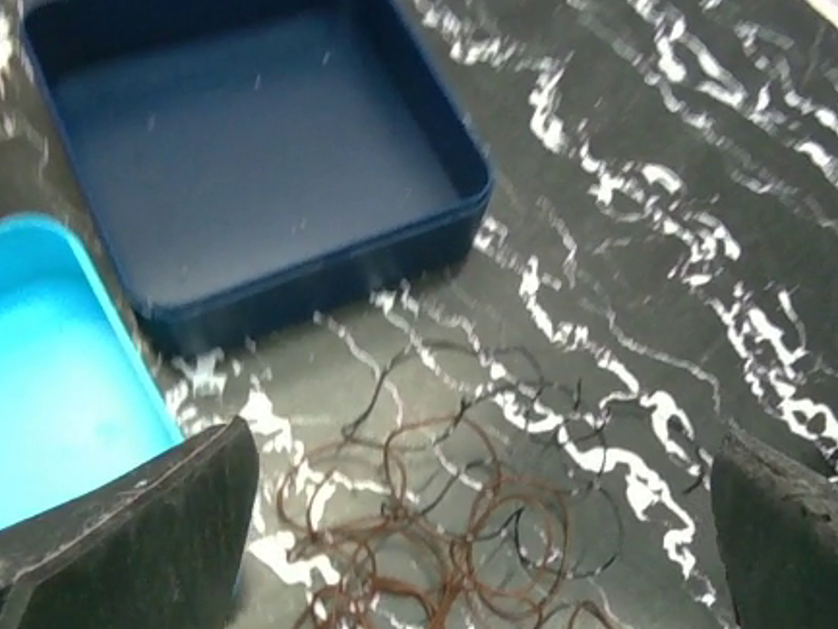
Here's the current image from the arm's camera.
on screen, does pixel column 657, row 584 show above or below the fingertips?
Pixel column 657, row 584 appears below the fingertips in the 2D image.

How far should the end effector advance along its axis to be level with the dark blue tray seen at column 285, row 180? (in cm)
28 centimeters more.

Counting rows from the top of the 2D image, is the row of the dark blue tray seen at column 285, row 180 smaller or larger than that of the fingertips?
The row number is smaller for the dark blue tray seen at column 285, row 180.

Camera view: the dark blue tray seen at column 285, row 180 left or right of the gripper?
Left!

